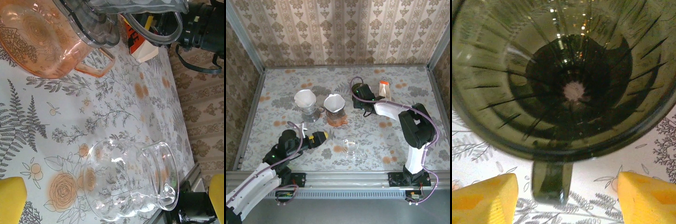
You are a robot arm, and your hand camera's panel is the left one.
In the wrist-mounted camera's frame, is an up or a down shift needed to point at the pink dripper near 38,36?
Up, toward the pink dripper near 38,36.
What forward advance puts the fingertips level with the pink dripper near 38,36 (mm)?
Around 180 mm forward.
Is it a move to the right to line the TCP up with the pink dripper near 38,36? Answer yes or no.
No
